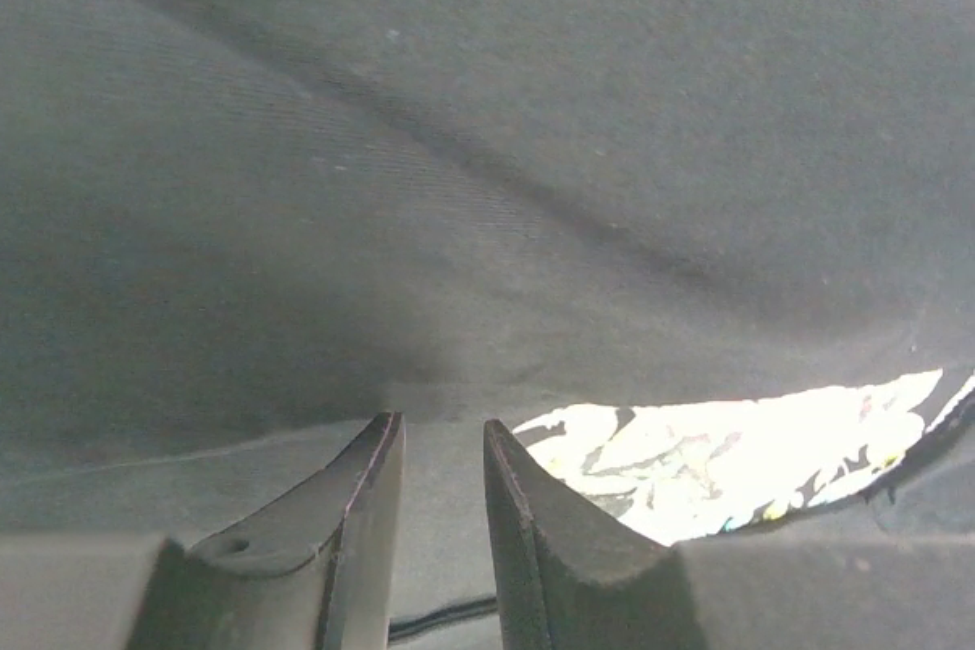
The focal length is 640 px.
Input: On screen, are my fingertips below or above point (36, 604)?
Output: above
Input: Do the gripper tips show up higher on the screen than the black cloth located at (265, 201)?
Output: no
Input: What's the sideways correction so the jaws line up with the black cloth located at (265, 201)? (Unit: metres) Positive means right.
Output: -0.032
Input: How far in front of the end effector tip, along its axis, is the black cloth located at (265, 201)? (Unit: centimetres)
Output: 1.4
